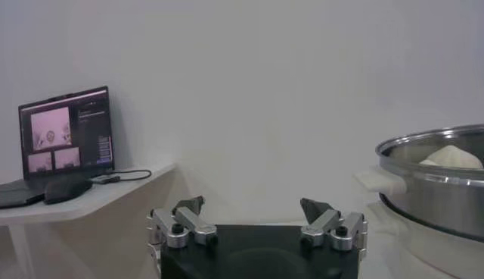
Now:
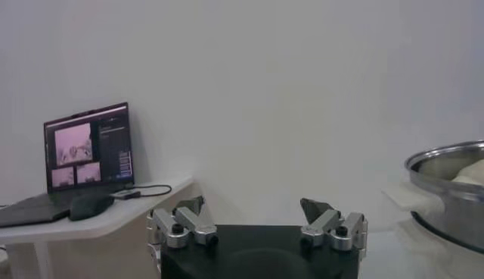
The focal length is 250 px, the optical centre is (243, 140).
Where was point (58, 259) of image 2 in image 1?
[36, 246]
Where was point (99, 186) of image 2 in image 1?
[78, 172]
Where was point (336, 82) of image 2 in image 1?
[317, 70]
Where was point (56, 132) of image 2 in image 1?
[32, 116]
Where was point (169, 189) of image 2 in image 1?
[149, 173]
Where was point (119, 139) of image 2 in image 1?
[98, 123]
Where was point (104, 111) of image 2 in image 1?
[83, 95]
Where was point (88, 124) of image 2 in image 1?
[66, 108]
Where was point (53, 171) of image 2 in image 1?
[29, 156]
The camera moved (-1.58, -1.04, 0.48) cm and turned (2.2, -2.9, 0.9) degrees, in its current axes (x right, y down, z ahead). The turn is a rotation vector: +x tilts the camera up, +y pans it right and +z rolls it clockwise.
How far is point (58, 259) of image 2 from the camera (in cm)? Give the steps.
Same point in image 1: (36, 246)
Lens distortion: small
With the camera's turn undone = (36, 246) rotated by (-2.2, 2.9, -0.9) degrees = (55, 256)
Shift in x = 55 − 58 = -3 px, too small to triangulate
Depth by eye ≈ 93.6 cm
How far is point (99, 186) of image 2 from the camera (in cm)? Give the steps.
Same point in image 1: (78, 172)
Lens distortion: small
With the camera's turn undone = (78, 172) rotated by (-2.2, 2.9, -0.9) degrees = (95, 183)
Shift in x = 95 − 99 = -4 px, too small to triangulate
Depth by eye ≈ 76.4 cm
